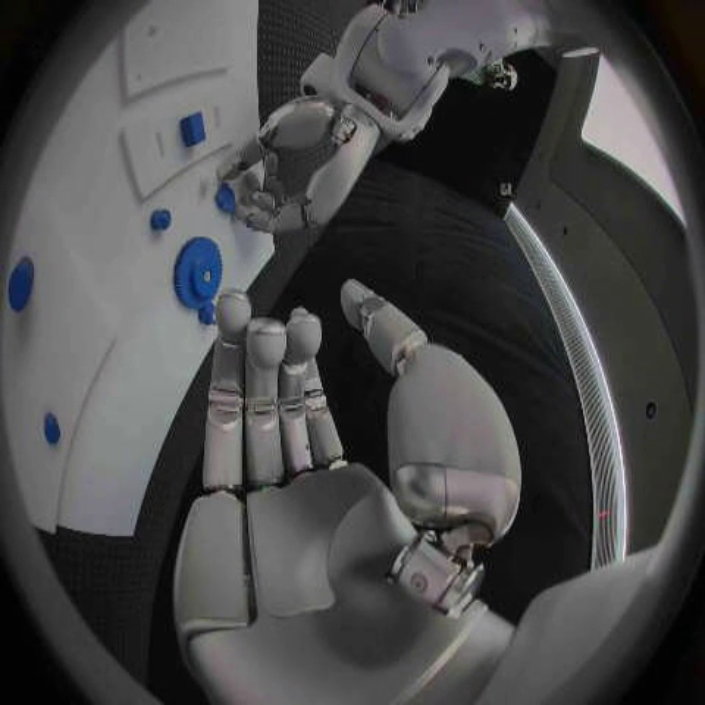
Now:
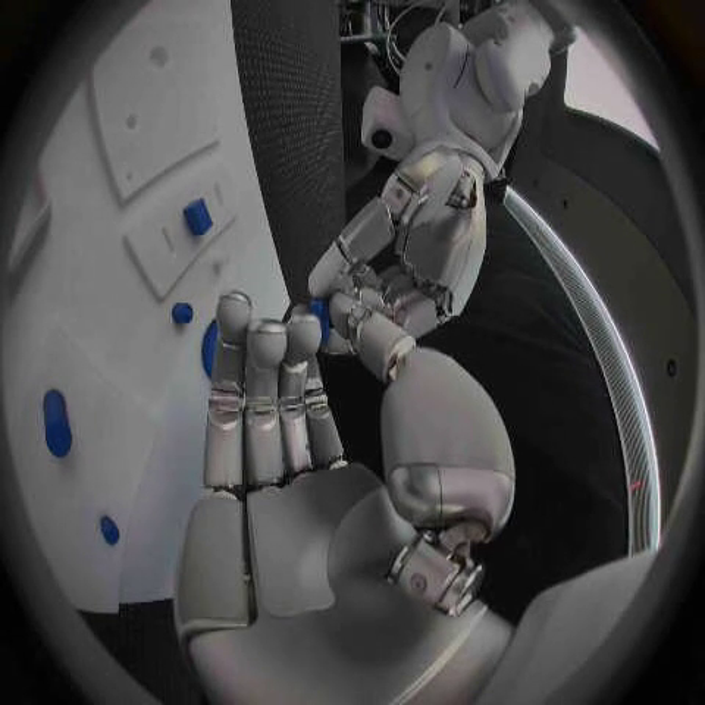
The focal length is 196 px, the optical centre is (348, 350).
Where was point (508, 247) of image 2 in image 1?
[501, 259]
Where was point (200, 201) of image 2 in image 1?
[198, 116]
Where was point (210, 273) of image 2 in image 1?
[196, 190]
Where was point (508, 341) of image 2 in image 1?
[488, 347]
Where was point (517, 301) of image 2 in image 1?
[502, 312]
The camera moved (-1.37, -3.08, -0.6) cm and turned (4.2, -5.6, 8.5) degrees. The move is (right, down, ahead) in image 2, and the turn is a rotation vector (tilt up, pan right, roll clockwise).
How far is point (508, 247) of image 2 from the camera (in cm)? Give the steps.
Match in image 1: (501, 259)
Lens distortion: too large to triangulate
Depth ≈ 121.0 cm
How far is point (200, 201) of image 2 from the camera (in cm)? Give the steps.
Match in image 1: (198, 116)
Lens distortion: too large to triangulate
Depth ≈ 10.9 cm
